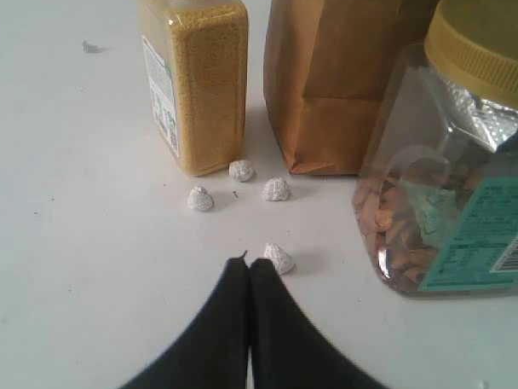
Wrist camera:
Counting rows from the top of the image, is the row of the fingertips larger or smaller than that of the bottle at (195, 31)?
Larger.
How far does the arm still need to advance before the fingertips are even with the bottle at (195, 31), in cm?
16.4 cm.
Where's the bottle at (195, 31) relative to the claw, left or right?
Left.
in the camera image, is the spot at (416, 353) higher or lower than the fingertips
Lower.
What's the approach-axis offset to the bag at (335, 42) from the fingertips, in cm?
16.2 cm.
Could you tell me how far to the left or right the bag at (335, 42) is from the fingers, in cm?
5.2 cm to the right.
